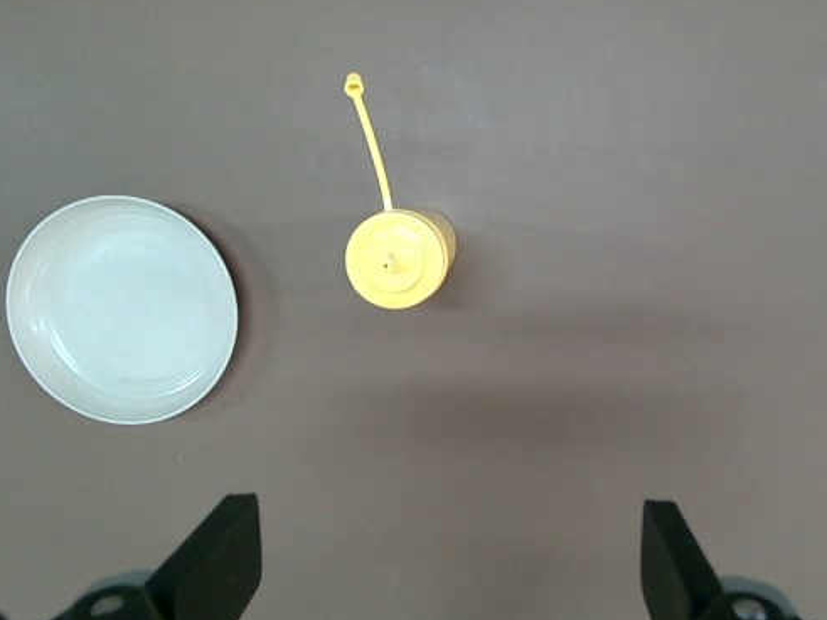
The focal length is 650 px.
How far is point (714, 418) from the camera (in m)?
0.58
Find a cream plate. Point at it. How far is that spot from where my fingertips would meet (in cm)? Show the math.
Where the fingertips would meet: at (456, 516), depth ≈ 16.4 cm
Cream plate: at (118, 297), depth ≈ 57.0 cm
Ahead = object depth - fingertip depth = 57.0 - 16.4 = 40.6 cm
Right of the fingertips ≈ -32.4 cm
Down from the fingertips ≈ -4.4 cm
Total distance = √(ahead² + right² + down²) = √(40.6² + (-32.4)² + (-4.4)²) = 52.1 cm
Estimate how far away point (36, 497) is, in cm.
59.7
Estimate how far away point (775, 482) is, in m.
0.59
